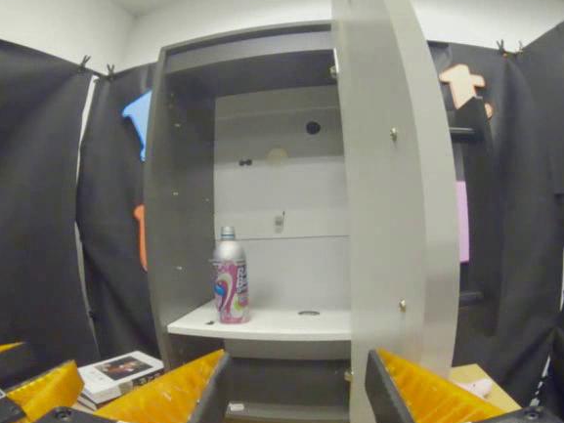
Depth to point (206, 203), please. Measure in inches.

30.5

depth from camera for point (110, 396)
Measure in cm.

56.3

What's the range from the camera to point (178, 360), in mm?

546

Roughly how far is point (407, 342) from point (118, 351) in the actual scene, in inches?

50.9

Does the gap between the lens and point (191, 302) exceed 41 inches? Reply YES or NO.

NO.

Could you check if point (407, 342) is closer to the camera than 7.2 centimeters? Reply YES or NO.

NO.

